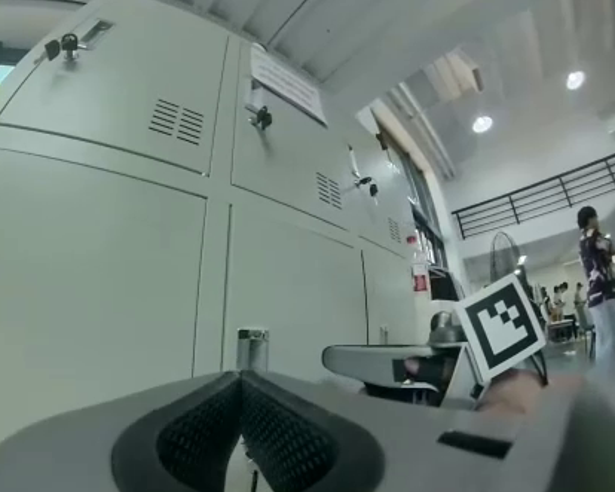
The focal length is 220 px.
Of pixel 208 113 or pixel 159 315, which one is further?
pixel 208 113

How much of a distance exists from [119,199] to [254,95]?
0.32 m

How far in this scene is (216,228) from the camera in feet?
0.78

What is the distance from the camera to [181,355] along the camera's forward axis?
17.0cm

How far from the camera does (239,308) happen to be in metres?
0.23

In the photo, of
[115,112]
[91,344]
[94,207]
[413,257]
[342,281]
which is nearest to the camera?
[91,344]

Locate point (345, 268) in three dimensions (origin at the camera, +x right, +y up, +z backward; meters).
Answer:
(0.067, -0.038, -0.405)

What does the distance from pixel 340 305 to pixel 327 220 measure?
0.15m

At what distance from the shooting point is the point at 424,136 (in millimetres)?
5019

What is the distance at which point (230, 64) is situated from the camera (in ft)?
1.16

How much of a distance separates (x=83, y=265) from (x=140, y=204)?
0.08 m

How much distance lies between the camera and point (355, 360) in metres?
0.20

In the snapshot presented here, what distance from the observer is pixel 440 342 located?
18.3 cm

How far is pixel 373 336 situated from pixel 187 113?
0.48 meters

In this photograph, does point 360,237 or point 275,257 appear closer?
point 275,257

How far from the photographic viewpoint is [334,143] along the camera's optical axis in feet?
1.74

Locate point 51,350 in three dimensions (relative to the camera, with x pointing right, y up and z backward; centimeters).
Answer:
(-19.2, -8.0, -8.8)
